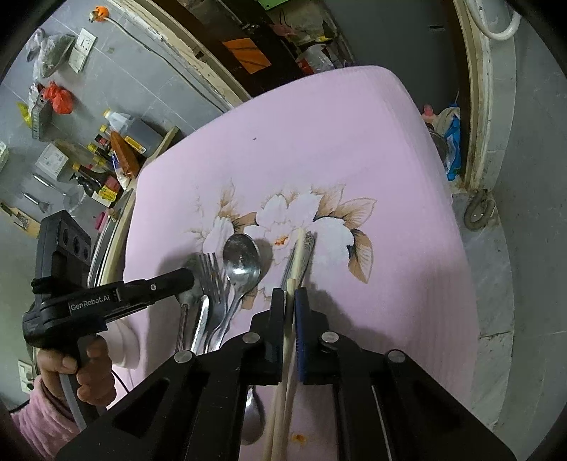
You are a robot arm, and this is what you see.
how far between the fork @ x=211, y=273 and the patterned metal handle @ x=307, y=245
Approx. 9.7 centimeters
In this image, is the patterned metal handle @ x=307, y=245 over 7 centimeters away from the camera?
Yes
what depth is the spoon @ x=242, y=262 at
Approx. 15.9 centimeters
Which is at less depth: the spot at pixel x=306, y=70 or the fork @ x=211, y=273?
The fork @ x=211, y=273
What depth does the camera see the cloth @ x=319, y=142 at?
Approx. 18.2 centimeters
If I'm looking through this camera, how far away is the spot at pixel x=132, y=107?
Approx. 50.4 centimeters
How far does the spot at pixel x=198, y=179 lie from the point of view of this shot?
Approx. 28.3 centimeters
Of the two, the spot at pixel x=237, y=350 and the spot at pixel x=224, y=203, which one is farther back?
The spot at pixel x=224, y=203
